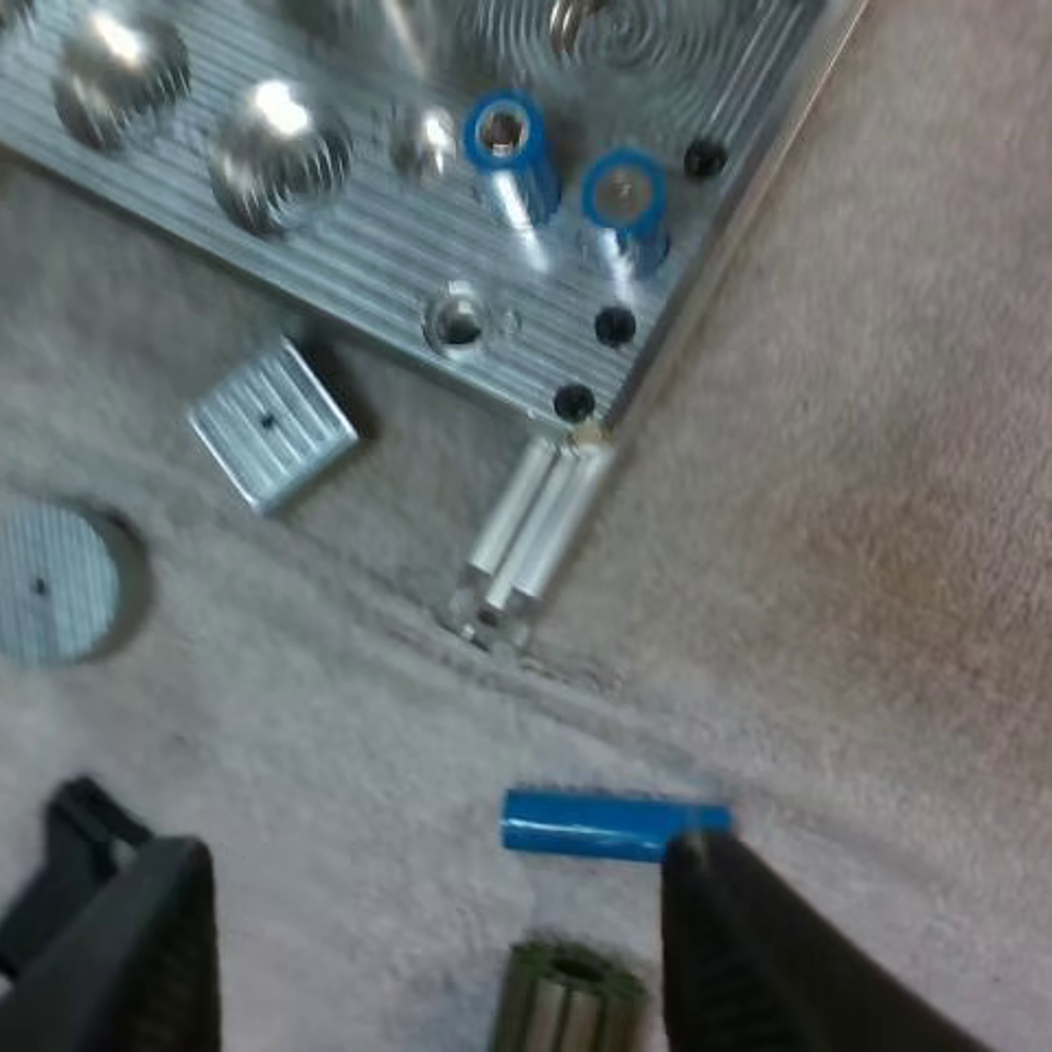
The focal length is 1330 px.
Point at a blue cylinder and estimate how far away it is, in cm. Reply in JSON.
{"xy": [549, 822], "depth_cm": 38.7}
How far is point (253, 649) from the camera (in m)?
0.423
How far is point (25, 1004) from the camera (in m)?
0.080
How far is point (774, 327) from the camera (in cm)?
38.8
